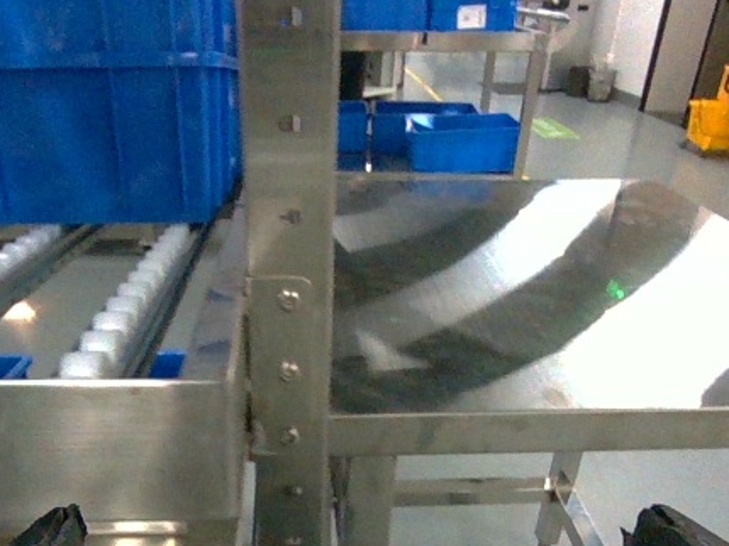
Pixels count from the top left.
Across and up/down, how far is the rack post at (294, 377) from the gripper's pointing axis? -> Left by 11 mm and down by 143 mm.
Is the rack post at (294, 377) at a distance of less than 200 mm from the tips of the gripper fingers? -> No.
